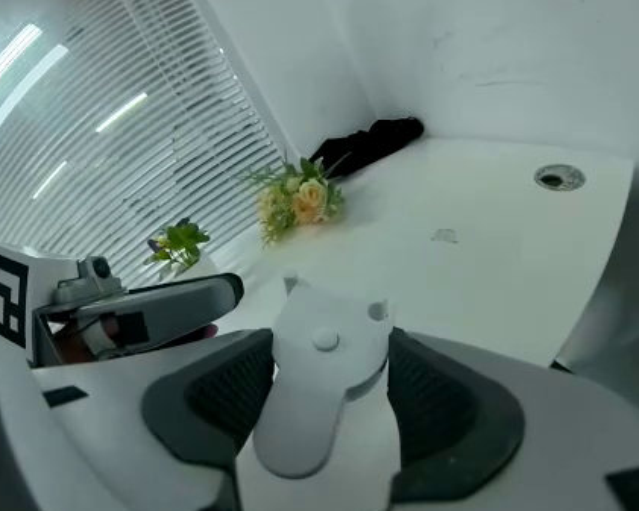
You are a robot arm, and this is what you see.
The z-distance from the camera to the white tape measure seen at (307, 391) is 3.5 inches.
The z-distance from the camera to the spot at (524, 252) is 6.9 inches.
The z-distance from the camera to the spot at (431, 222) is 10.8 inches.
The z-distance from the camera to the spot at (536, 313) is 5.4 inches.
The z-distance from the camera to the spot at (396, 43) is 13.7 inches.
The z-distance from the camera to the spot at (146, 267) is 22.2 inches.
